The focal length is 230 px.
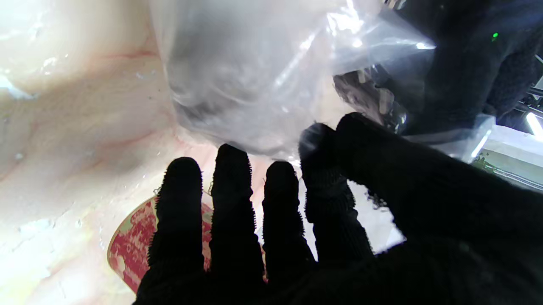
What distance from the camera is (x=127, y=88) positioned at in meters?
0.178

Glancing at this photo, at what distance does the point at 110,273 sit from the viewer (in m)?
0.232

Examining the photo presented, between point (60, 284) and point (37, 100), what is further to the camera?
point (60, 284)

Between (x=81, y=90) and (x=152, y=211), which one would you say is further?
(x=152, y=211)

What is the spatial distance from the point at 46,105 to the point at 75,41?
0.044 meters

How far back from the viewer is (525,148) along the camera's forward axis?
0.654 metres

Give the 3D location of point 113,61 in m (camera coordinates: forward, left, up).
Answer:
(0.162, 0.115, 0.062)

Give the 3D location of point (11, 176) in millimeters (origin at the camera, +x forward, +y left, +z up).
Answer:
(139, 162, -17)

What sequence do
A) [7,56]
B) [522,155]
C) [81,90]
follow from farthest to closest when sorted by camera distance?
[522,155], [81,90], [7,56]

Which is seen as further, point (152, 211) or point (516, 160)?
point (516, 160)

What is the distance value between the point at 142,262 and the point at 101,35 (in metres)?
0.179

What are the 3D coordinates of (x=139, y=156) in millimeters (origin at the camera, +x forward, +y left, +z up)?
(211, 125, -6)

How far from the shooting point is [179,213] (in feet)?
0.303

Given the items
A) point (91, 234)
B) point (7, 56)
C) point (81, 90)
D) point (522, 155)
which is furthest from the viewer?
point (522, 155)

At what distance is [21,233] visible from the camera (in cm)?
15.5

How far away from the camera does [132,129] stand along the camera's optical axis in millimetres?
195

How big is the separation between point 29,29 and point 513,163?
999mm

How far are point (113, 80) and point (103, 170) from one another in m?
0.074

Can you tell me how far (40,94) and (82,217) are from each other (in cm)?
10.4

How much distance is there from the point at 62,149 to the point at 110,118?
1.43 inches

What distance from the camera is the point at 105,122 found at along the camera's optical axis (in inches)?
6.85

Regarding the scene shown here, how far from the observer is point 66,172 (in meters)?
0.165

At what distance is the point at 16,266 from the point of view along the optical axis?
0.522ft
